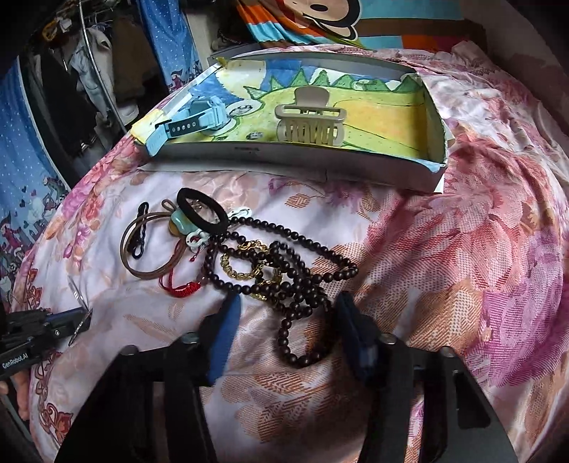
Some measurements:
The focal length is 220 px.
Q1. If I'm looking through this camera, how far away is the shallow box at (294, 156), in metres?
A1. 0.170 metres

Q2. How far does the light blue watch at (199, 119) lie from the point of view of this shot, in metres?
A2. 0.195 metres

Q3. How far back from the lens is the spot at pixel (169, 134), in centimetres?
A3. 19.4 centimetres

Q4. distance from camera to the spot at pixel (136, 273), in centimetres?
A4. 14.4 centimetres

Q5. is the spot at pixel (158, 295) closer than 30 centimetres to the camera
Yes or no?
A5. yes

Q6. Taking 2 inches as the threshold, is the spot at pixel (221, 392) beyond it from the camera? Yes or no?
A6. yes

